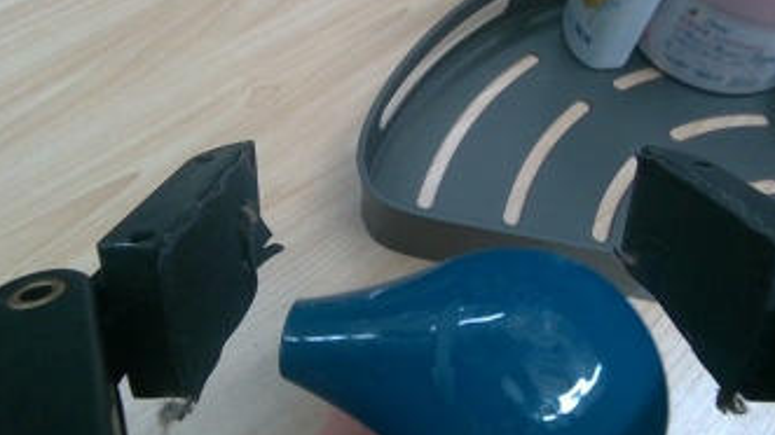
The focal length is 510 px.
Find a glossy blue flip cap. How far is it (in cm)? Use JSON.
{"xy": [492, 349], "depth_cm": 6.2}
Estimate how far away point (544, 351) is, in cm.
6.3
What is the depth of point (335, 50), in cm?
29.2
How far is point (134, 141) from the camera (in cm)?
25.7
